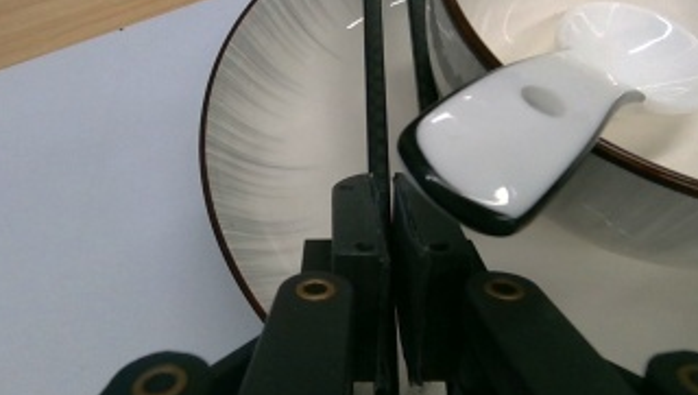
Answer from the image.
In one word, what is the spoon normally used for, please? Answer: Eating
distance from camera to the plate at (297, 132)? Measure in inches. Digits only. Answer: 5.9
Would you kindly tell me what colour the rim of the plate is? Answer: The rim of the plate is dark brown.
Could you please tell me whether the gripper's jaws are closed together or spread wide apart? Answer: The gripper's jaws are closed together, or very nearly so.
